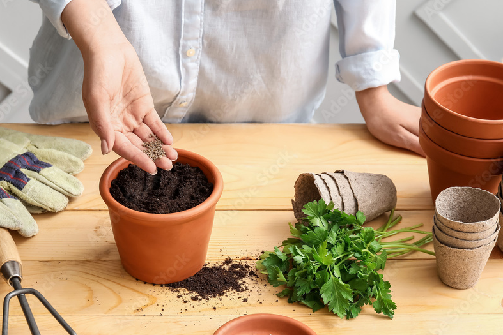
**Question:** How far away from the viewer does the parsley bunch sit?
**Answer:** 80.0 cm

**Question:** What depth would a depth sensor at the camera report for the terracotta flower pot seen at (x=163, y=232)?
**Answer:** 77.7 cm

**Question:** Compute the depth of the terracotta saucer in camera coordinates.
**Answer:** 76.8 cm

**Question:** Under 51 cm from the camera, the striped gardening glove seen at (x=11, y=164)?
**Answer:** No

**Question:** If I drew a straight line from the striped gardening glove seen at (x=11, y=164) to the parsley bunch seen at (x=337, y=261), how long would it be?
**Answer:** 43.2 cm

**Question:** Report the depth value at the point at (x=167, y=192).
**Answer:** 81.0 cm

